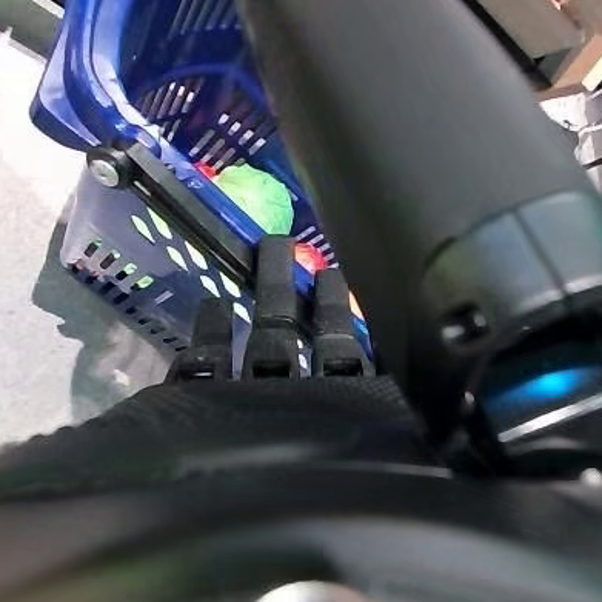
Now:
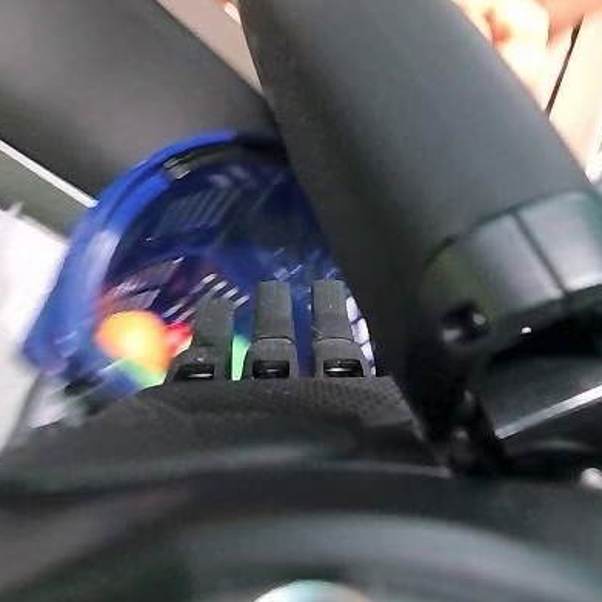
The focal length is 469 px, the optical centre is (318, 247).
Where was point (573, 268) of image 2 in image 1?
on the gripper
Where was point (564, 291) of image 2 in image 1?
on the gripper
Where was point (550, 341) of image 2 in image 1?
on the gripper
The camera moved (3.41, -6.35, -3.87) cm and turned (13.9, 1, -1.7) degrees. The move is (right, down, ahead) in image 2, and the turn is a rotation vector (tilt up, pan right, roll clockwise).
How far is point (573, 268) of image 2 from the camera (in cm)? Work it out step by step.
Same point in image 1: it moves with the camera, so can't triangulate
Estimated depth ≈ 4.7 cm
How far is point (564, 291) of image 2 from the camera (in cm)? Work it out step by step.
Same point in image 1: it moves with the camera, so can't triangulate
Estimated depth ≈ 4.6 cm
